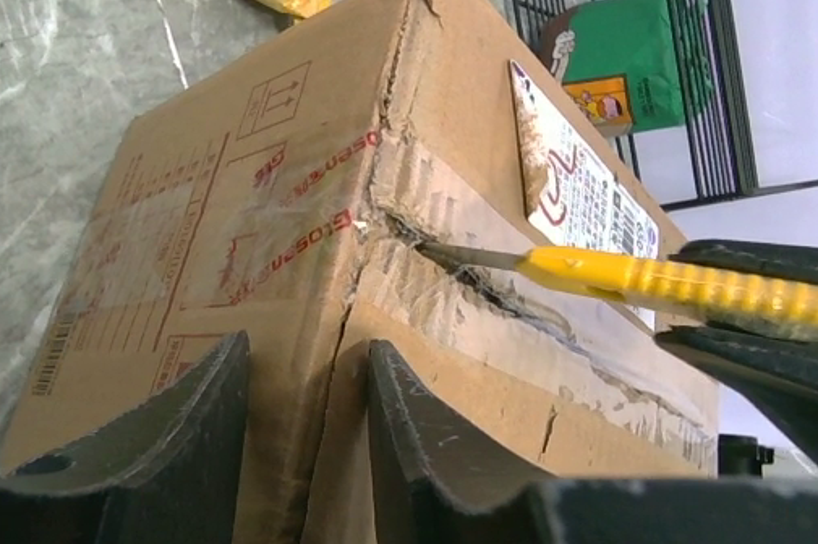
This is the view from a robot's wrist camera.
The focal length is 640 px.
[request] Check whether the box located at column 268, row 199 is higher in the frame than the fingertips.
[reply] yes
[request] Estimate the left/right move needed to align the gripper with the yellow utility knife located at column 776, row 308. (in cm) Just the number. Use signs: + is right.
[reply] 9.4
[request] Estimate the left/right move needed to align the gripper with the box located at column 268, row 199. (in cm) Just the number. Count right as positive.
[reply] -1.3
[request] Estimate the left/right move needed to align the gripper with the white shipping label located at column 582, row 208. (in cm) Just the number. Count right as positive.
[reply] 9.4
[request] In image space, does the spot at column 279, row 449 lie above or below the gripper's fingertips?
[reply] below
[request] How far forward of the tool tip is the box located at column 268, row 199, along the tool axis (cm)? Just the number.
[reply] 4.8
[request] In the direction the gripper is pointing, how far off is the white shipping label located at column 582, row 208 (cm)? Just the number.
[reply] 8.2
